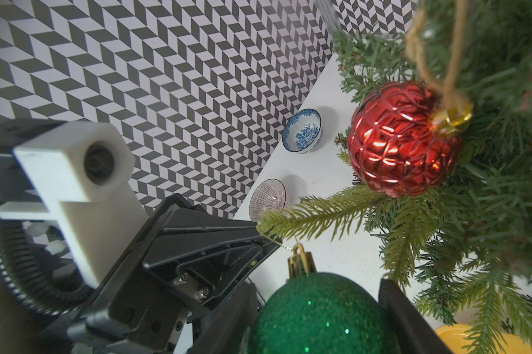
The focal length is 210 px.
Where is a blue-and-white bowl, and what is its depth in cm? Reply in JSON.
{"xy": [302, 131], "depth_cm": 63.3}
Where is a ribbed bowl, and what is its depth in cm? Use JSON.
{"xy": [268, 199], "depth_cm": 58.3}
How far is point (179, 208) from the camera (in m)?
0.165
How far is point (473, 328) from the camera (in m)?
0.171
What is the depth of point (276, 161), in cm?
64.6
